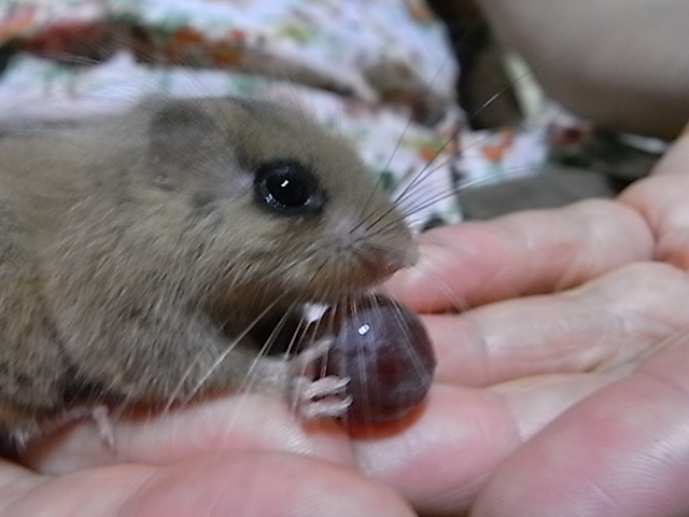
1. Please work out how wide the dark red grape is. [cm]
1.7
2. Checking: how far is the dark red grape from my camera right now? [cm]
19.8
